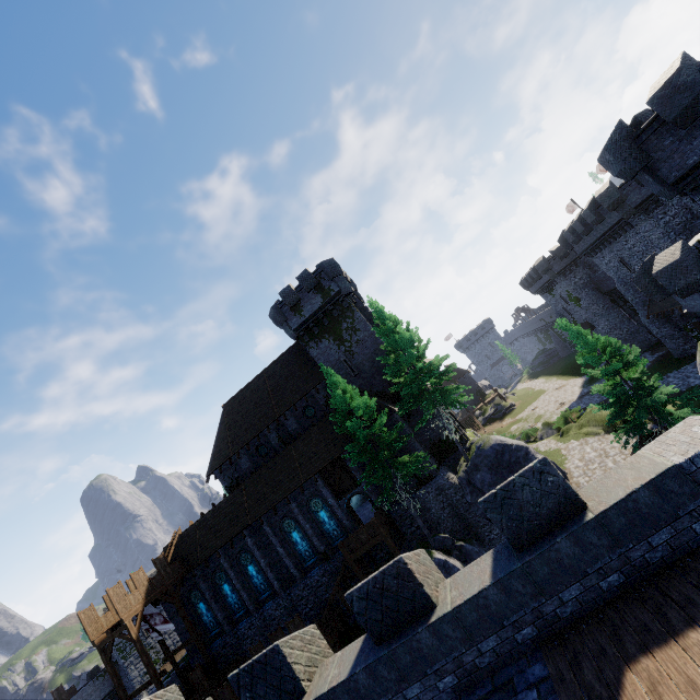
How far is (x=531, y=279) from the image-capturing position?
53.8 metres

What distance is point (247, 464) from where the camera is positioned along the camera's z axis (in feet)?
108

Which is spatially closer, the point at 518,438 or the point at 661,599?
the point at 661,599

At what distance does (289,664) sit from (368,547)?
745 inches

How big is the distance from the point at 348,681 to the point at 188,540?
31.9 m

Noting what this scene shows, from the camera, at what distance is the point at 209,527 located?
31203 mm

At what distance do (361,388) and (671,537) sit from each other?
2624cm

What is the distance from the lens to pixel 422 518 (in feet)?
84.0

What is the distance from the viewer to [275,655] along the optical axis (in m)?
6.59

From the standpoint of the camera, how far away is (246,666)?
671 centimetres

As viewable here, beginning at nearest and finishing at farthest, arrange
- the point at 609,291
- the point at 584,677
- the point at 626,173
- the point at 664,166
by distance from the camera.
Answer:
the point at 584,677 < the point at 664,166 < the point at 626,173 < the point at 609,291

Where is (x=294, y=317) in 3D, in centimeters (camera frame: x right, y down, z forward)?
(-510, -298, 3231)

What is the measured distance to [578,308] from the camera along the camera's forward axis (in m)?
50.0

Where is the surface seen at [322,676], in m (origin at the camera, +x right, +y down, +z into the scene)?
(-0.52, 6.11, 6.55)

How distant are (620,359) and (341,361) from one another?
20141 millimetres

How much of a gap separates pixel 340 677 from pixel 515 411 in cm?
6012

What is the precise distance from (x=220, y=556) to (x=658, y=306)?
152 feet

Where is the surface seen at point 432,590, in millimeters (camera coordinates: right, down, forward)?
(1468, 4268, 6223)

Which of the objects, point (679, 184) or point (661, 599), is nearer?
point (661, 599)

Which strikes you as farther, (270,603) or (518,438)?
(518,438)

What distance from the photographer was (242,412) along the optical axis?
35.2 metres

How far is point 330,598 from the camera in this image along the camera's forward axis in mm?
24531

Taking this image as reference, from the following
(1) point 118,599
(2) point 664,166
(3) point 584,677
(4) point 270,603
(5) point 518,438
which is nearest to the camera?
(3) point 584,677
